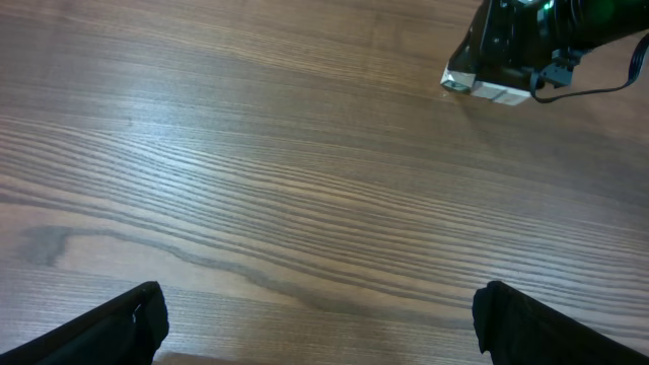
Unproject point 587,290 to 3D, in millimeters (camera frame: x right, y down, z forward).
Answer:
(311, 127, 387)

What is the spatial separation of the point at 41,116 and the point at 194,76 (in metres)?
0.174

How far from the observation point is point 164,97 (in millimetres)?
383

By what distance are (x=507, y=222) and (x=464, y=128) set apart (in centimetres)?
12.5

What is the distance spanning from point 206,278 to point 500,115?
1.321 ft

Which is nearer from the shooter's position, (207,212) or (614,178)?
(207,212)

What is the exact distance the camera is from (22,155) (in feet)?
1.178

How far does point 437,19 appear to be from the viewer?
0.431 metres

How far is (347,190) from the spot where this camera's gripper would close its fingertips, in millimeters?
289

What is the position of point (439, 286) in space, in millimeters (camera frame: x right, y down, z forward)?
(129, 117, 373)

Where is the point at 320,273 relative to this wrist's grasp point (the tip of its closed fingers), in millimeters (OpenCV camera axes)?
(-5, 65, 269)

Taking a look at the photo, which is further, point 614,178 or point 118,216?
point 614,178

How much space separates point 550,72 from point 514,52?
0.141 feet

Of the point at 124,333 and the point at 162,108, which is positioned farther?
the point at 162,108

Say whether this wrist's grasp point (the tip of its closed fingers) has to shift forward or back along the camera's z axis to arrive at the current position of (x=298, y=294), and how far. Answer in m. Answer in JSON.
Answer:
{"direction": "forward", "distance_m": 0.263}

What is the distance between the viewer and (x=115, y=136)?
1.216 feet

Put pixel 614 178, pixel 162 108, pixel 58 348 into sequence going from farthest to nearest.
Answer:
pixel 614 178 → pixel 162 108 → pixel 58 348

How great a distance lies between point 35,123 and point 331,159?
33.5 centimetres

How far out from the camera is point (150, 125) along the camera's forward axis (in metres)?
0.376

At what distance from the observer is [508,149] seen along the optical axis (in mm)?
408

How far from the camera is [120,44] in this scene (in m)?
0.389

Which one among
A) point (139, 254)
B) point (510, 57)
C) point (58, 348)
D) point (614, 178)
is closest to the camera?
point (58, 348)

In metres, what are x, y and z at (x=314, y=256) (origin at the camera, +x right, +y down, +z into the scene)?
(-0.013, 0.081, 0.367)

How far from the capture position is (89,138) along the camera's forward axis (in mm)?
368

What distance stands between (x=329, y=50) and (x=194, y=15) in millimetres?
172

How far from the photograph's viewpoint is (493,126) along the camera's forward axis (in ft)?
1.351

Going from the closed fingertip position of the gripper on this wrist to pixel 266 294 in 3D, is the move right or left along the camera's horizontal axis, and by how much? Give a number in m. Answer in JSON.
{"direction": "left", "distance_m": 0.064}
